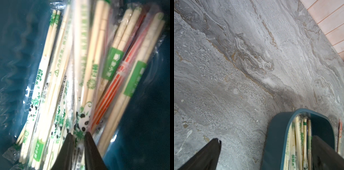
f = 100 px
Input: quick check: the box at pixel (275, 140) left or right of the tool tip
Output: right
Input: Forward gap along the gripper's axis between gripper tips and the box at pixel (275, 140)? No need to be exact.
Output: around 42mm
